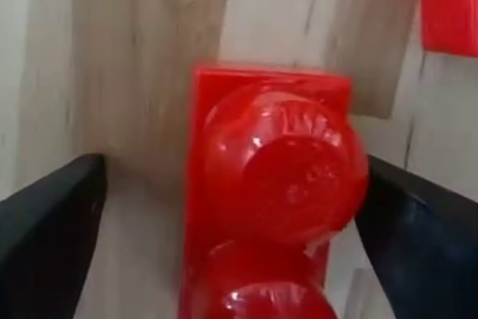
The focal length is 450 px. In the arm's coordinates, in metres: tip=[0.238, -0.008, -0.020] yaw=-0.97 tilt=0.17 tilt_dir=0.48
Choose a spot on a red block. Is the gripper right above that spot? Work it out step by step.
Red block: at (275, 191)
Spot straight below the gripper: (231, 177)
Gap right in the image ~ 0.003 m
Gap up in the image ~ 0.011 m, ignoring height (the point only appears below the landing spot because of the viewpoint)
Image right, in the arm's axes = (cos(yaw), sin(yaw)) = (cos(-0.97), sin(-0.97)) = (0.565, -0.825)
Image up, in the arm's axes = (-sin(yaw), cos(yaw)) = (0.825, 0.565)
Move = gap right * image right + gap up * image up = 0.003 * (0.565, -0.825) + 0.011 * (0.825, 0.565) = (0.011, 0.004) m
New position = tip + move = (0.238, -0.008) + (0.011, 0.004) = (0.249, -0.004) m
Distance to move = sqrt(0.011**2 + 0.004**2) = 0.012 m
Lined up (within 0.02 m)? 0.012 < 0.02, so yes
